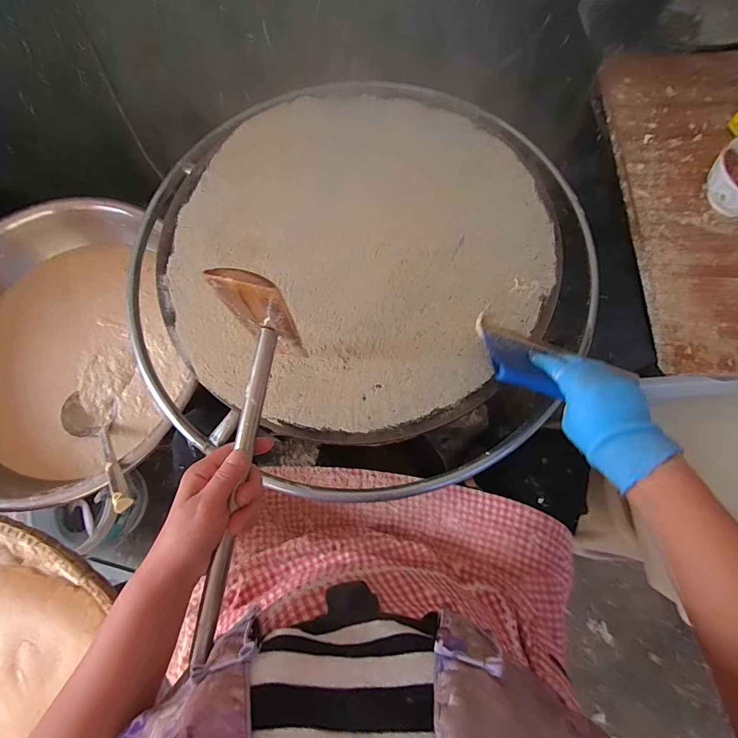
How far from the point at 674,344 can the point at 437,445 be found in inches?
21.59

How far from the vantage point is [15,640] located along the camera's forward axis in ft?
1.894

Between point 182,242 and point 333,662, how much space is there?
562 mm

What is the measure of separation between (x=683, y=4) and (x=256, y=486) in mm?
1142

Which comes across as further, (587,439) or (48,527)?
(48,527)

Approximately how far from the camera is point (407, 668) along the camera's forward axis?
25.9 cm

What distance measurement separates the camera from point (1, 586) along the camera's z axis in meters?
0.599

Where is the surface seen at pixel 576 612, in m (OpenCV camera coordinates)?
(0.478, 0.564, 0.957)

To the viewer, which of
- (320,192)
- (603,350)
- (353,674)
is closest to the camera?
(353,674)

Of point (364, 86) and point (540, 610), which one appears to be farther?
point (364, 86)

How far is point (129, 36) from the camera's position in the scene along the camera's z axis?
2.540 ft

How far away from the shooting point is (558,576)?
52.3 centimetres

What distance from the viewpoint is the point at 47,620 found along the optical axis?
0.584 m

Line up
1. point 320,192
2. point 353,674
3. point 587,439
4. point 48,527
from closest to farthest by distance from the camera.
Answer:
point 353,674
point 587,439
point 320,192
point 48,527

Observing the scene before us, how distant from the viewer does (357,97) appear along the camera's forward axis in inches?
26.26

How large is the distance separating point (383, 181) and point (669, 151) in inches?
17.92

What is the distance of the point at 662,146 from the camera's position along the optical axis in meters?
0.653

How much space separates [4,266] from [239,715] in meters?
1.002

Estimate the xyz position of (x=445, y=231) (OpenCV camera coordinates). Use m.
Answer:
(0.110, -0.203, 0.588)

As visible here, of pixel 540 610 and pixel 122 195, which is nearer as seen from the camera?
pixel 540 610

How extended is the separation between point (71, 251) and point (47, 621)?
719 millimetres

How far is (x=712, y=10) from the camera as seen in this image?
2.553 feet

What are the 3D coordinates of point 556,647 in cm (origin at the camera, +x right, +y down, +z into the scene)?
(22.3, 33.3, 49.3)
